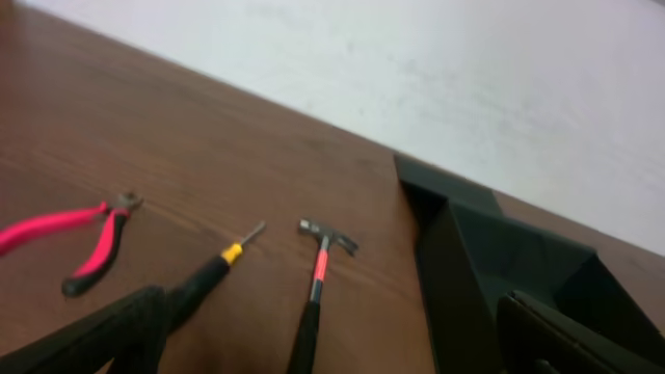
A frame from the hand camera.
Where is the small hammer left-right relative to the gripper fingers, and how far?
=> Left: 0.006 meters.
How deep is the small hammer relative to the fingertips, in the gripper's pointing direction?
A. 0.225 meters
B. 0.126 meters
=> A
